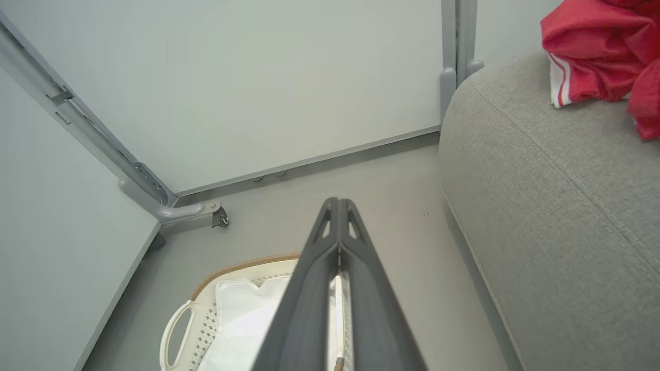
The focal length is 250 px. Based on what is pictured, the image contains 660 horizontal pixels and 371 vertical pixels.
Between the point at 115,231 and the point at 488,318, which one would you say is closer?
the point at 488,318

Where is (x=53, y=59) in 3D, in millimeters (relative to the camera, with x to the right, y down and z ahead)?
(-700, -316, 595)

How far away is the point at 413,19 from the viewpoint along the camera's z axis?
0.569m

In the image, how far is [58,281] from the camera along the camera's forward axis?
0.516 m

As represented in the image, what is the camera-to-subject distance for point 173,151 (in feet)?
2.599

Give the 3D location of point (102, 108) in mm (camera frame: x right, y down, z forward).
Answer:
(-644, -213, 692)

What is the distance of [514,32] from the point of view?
0.581 meters

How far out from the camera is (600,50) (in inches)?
8.21

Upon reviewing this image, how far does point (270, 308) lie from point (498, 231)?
0.430 meters

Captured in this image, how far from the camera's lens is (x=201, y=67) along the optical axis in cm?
62.8

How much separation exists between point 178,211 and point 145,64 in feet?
1.407

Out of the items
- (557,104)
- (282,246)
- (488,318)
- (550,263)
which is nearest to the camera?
(550,263)

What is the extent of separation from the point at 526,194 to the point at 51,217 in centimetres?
86.6

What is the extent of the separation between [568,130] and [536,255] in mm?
125

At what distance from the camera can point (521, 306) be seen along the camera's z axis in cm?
27.3

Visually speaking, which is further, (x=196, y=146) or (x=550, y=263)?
(x=196, y=146)

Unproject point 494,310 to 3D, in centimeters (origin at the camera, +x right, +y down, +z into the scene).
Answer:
(28.9, 22.2, 43.3)

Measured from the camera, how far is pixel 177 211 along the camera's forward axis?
0.798 m

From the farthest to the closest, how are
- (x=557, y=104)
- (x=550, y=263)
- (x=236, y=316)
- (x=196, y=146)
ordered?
(x=196, y=146) > (x=236, y=316) > (x=557, y=104) > (x=550, y=263)

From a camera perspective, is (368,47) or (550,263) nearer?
(550,263)

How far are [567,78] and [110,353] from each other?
1029 mm

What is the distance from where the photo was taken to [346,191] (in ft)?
2.495

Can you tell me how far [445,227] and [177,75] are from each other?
0.763m
